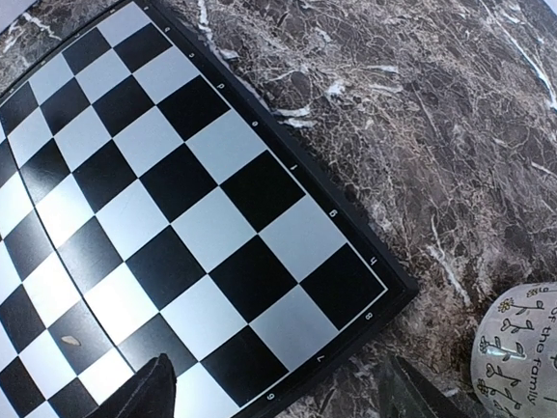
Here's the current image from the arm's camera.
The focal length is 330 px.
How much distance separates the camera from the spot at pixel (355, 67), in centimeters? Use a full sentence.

Seen from the camera, the spot at pixel (355, 67) lies at a depth of 20.5cm.

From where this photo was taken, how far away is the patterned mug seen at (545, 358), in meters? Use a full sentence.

Measured from the camera, the patterned mug seen at (545, 358) is 0.103m away.

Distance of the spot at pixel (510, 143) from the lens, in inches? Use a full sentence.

In this image, the depth of the spot at pixel (510, 143) is roughly 7.9in.

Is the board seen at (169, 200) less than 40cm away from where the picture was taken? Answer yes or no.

Yes.

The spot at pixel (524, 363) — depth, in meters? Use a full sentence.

From the lens, the spot at pixel (524, 363) is about 0.115m away.

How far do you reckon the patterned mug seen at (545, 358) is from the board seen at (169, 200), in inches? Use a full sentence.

The straight-line distance between the patterned mug seen at (545, 358) and the board seen at (169, 200) is 7.8in.

